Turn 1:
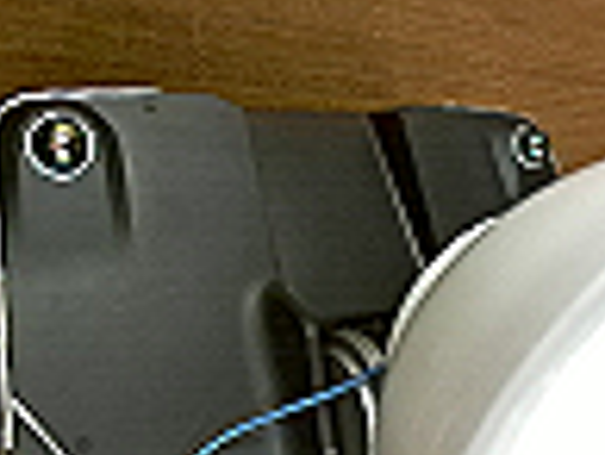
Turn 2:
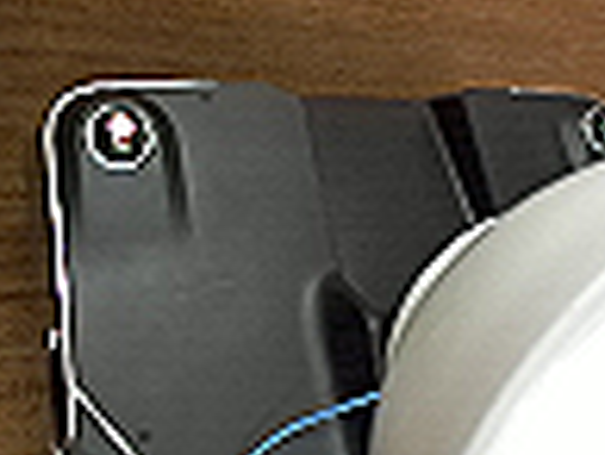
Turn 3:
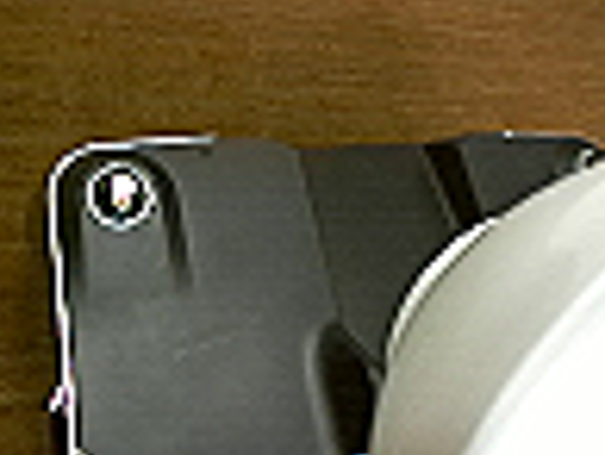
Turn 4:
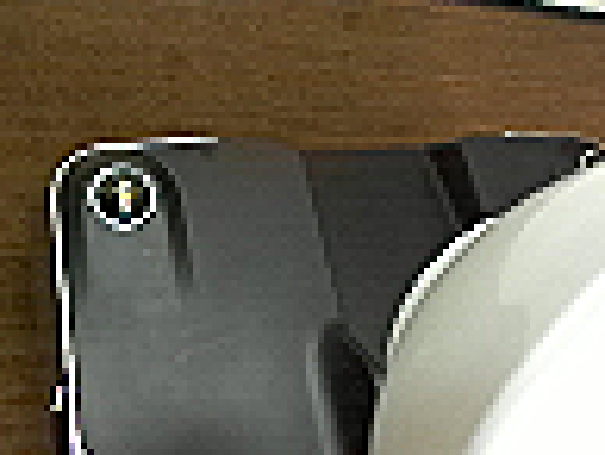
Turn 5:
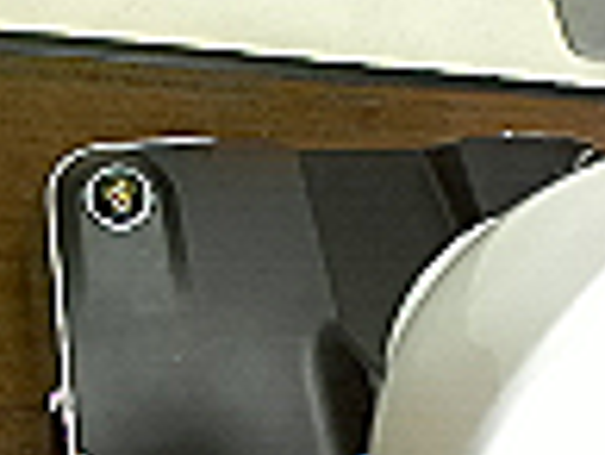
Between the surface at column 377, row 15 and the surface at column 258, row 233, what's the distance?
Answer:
607 millimeters
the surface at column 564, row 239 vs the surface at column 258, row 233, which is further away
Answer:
The surface at column 258, row 233
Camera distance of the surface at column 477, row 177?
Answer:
613 millimeters
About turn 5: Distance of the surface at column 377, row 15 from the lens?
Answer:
963 millimeters
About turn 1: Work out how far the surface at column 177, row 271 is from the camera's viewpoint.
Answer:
471 millimeters
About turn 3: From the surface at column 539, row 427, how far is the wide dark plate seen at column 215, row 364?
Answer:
329 millimeters
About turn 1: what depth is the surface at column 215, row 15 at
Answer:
721 millimeters
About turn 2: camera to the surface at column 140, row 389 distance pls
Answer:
408 millimeters
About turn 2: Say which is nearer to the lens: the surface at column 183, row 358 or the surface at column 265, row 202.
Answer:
The surface at column 183, row 358
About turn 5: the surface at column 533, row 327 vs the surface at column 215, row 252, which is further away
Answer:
The surface at column 215, row 252
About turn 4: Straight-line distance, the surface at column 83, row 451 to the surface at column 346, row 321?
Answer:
248 millimeters
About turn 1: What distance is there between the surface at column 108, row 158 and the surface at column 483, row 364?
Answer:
391 millimeters
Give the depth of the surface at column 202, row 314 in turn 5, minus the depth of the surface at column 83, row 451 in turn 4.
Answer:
65 millimeters
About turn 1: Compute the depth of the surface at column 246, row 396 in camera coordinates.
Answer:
451 millimeters
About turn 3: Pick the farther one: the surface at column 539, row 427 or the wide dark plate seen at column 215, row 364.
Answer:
The wide dark plate seen at column 215, row 364
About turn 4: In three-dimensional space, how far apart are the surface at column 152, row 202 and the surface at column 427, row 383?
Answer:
374 millimeters
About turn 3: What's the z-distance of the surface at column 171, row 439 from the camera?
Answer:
413 millimeters
